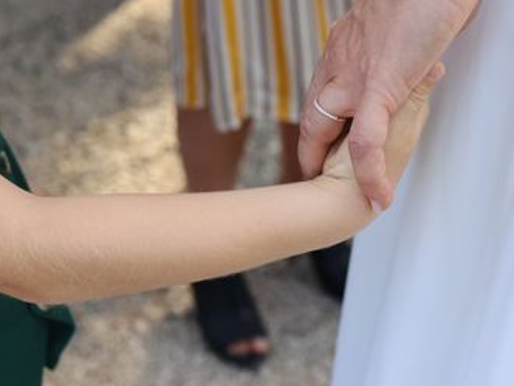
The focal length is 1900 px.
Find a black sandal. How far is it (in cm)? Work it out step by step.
Pixel: (229, 318)
Edge pixels: (212, 279), (250, 369)
Span in pixels = sqrt((250 - 212)^2 + (369 - 279)^2) = 98 px
Real span: about 13.0 cm
Depth = focal length * real span / span in pixels = 1900 * 13.0 / 98 = 252.0 cm
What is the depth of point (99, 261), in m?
1.444
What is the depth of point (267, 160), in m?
3.061
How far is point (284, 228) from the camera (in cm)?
148.5
